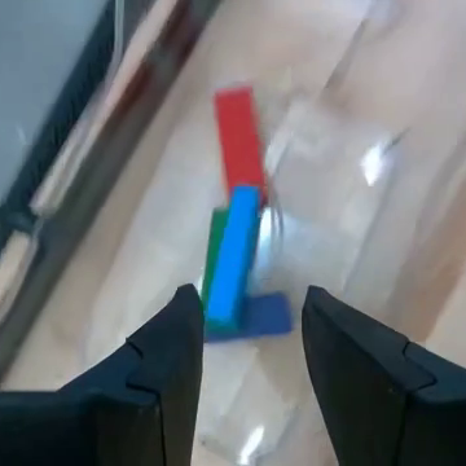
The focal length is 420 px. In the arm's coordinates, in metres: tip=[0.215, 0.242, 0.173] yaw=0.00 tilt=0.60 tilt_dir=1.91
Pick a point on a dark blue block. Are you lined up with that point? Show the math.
Dark blue block: at (263, 315)
Going straight down, the gripper lands at: (285, 320)
Offset right in the picture: about -0.013 m
Offset up in the picture: about 0.003 m
Picture right, in the arm's axes = (cos(yaw), sin(yaw)) = (cos(0.00), sin(0.00)) = (1.000, 0.000)
Picture up, in the arm's axes = (-sin(yaw), cos(yaw)) = (0.000, 1.000)
Move = offset right * picture right + offset up * picture up = -0.013 * (1.000, 0.000) + 0.003 * (0.000, 1.000) = (-0.013, 0.003) m
Goal = tip + move = (0.215, 0.242) + (-0.013, 0.003) = (0.202, 0.245) m
Distance to move = sqrt((-0.013)^2 + 0.003^2) = 0.013 m
Lined up (within 0.02 m)? 0.013 < 0.02, so yes
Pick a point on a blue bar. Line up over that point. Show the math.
Blue bar: at (236, 253)
Going straight down, the gripper lands at: (285, 320)
Offset right in the picture: about -0.021 m
Offset up in the picture: about 0.033 m
Picture right, in the arm's axes = (cos(yaw), sin(yaw)) = (cos(0.00), sin(0.00)) = (1.000, 0.000)
Picture up, in the arm's axes = (-sin(yaw), cos(yaw)) = (0.000, 1.000)
Move = offset right * picture right + offset up * picture up = -0.021 * (1.000, 0.000) + 0.033 * (0.000, 1.000) = (-0.021, 0.033) m
Goal = tip + move = (0.215, 0.242) + (-0.021, 0.033) = (0.194, 0.275) m
Distance to move = sqrt((-0.021)^2 + 0.033^2) = 0.039 m
Already lined up (within 0.02 m)? 0.039 >= 0.02, so no
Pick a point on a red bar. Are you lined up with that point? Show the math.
Red bar: at (236, 136)
Going straight down, the gripper lands at: (285, 320)
Offset right in the picture: about -0.024 m
Offset up in the picture: about 0.111 m
Picture right, in the arm's axes = (cos(yaw), sin(yaw)) = (cos(0.00), sin(0.00)) = (1.000, 0.000)
Picture up, in the arm's axes = (-sin(yaw), cos(yaw)) = (0.000, 1.000)
Move = offset right * picture right + offset up * picture up = -0.024 * (1.000, 0.000) + 0.111 * (0.000, 1.000) = (-0.024, 0.111) m
Goal = tip + move = (0.215, 0.242) + (-0.024, 0.111) = (0.191, 0.353) m
Distance to move = sqrt((-0.024)^2 + 0.111^2) = 0.114 m
Lined up (within 0.02 m)? 0.114 >= 0.02, so no
